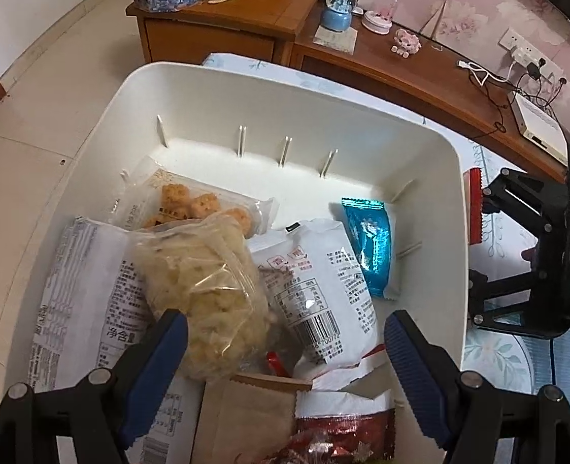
I need the depth offset of the small blue foil packet at <368, 240> relative to the white printed pouch at <320, 291>, please.
Options: 10.3 centimetres | 5.6 centimetres | 19.2 centimetres
5.6 centimetres
Give me the range from the camera to the white rectangular plastic bin at <451, 174>.
Options: 19.9 centimetres | 11.1 centimetres
19.9 centimetres
Does pixel <286, 183> appear closer to the camera than pixel <286, 289> in this picture?
Options: No | Yes
No
Is it pixel <546, 215> or pixel <233, 356> that's closer to the camera?
Options: pixel <546, 215> | pixel <233, 356>
pixel <233, 356>
Please compare pixel <177, 146> and pixel <406, 420> and say which is nearer to the camera.
Options: pixel <177, 146> | pixel <406, 420>
pixel <406, 420>
I'd like the distance from the camera to pixel <317, 280>.
Options: 35.1 centimetres | 17.9 centimetres
17.9 centimetres
